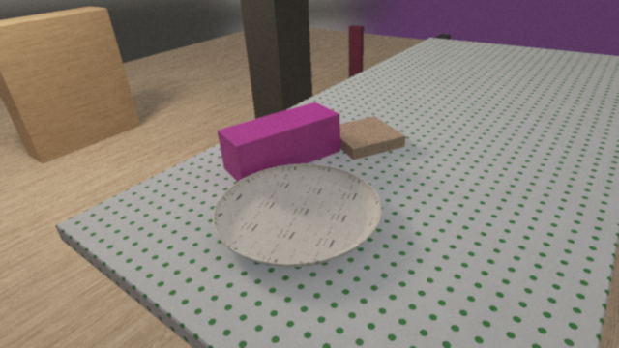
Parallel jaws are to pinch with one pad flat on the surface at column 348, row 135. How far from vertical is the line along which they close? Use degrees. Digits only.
1
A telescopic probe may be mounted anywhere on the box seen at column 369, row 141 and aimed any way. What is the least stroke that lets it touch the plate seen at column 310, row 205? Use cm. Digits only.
7
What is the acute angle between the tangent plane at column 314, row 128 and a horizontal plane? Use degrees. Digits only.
89
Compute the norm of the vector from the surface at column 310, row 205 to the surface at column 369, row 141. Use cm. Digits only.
19
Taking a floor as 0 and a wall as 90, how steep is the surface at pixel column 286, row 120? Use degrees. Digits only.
0
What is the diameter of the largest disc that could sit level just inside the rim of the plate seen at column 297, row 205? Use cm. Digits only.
22
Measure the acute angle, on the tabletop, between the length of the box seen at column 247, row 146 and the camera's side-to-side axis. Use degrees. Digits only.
34
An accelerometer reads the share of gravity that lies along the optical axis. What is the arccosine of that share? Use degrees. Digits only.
59
